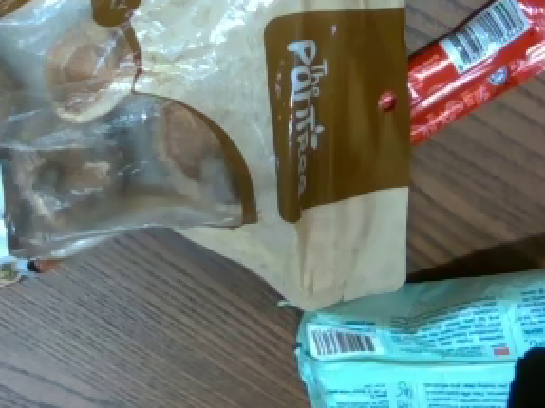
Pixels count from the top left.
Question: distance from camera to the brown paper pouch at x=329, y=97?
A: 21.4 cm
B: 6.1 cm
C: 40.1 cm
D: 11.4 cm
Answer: A

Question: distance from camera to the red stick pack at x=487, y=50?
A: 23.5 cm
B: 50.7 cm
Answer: A

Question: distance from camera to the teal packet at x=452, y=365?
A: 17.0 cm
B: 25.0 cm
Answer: B

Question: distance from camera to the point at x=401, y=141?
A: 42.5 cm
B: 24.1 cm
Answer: B

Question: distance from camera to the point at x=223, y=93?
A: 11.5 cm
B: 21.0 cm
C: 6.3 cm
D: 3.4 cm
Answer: B

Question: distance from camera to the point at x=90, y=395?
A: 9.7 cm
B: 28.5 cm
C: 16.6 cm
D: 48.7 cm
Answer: B

